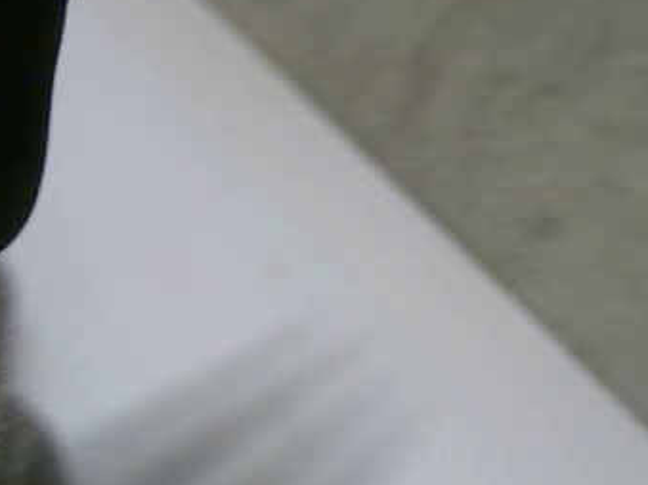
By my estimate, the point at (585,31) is 0.614 metres from the camera.
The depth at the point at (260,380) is 0.437 metres.
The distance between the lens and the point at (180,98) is 0.630 metres.
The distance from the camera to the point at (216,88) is 0.674 metres.
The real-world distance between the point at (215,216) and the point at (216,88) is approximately 0.191 metres.
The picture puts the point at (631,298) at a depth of 0.643 metres.
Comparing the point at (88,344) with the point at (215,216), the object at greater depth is the point at (215,216).
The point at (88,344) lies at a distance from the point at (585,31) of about 0.467 metres.
